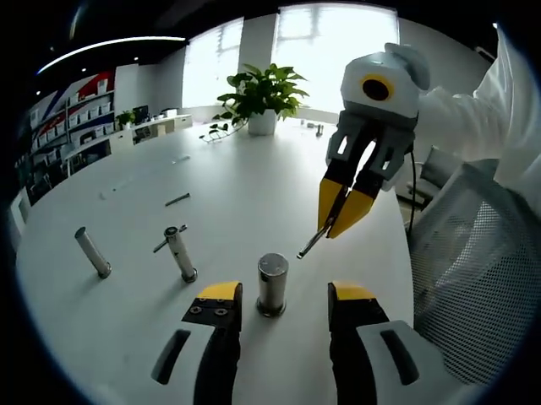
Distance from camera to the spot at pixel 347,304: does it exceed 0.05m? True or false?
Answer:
true
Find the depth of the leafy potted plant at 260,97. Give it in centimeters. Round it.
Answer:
Approximately 66cm.
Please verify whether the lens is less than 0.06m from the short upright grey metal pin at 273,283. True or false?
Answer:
false
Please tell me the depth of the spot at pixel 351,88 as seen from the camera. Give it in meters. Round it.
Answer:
The spot at pixel 351,88 sits about 0.13m away.
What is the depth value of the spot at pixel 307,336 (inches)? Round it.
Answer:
It's roughly 5in from the lens.
